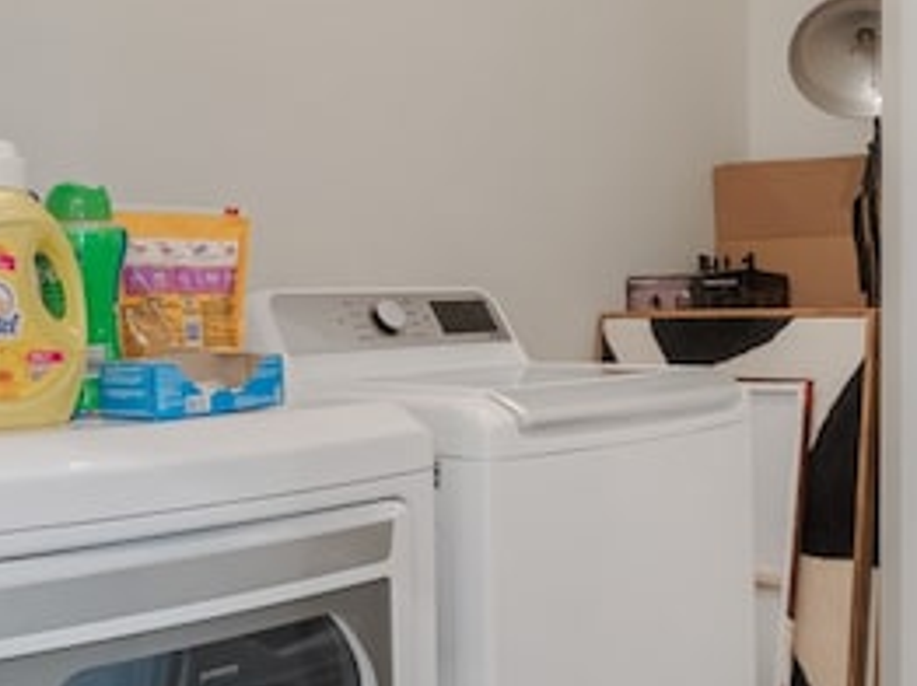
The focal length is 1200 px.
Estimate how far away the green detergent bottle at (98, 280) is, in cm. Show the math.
Edges: (59, 183), (95, 408)
Real size ≈ 28.7 cm
Size in the image = √((95 − 59)² + (408 − 183)²) = 228 px
Depth = focal length × real size / size in the image = 1200 × 28.7 / 228 = 151.1 cm
